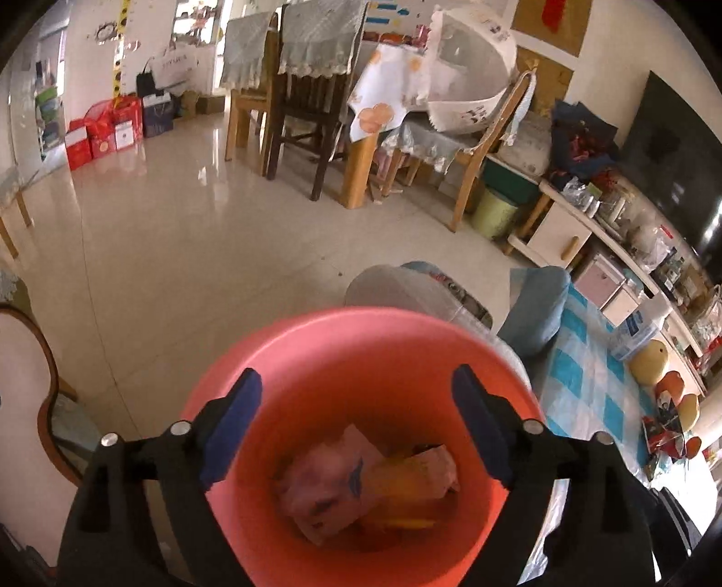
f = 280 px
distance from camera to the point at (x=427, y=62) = 733 mm
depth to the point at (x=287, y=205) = 1213 mm
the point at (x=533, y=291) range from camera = 402 mm
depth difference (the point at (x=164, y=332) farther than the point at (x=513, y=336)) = 337 mm
